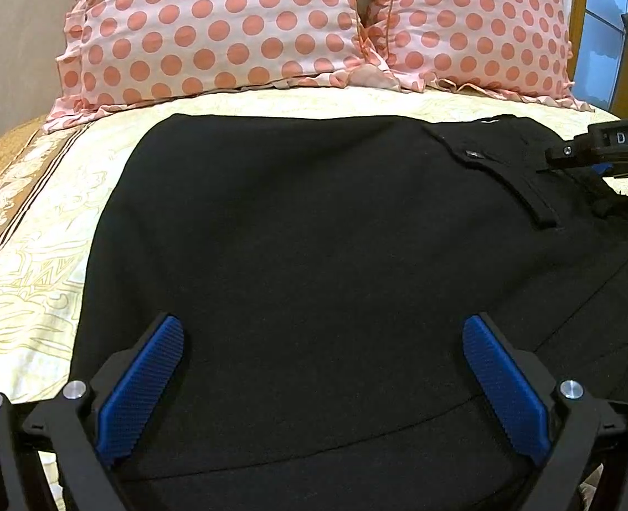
Operator: Need depth of the surface at x=553, y=260 from the camera.
A: 5.4 in B: 10.5 in
Robot: A: 5.4 in
Operator: What's the as-the-crow-flies distance from the surface at x=553, y=260 to the surface at x=601, y=284?
A: 0.7 in B: 1.3 in C: 4.6 in D: 2.4 in
Robot: B: 1.3 in
Operator: In this picture, how far from the camera is the surface at x=83, y=165?
A: 34.7 in B: 18.5 in C: 9.9 in
Robot: C: 9.9 in
Operator: Say the depth of the surface at x=511, y=404.
A: 1.6 in B: 2.9 in
Robot: B: 2.9 in
Operator: Q: distance between the surface at x=235, y=81 and the surface at x=606, y=154?
A: 16.1 in B: 11.3 in
Robot: A: 16.1 in
Operator: From the camera, how far is the surface at x=235, y=81?
A: 67.2 in B: 15.3 in C: 140.5 in D: 32.1 in
Robot: B: 15.3 in
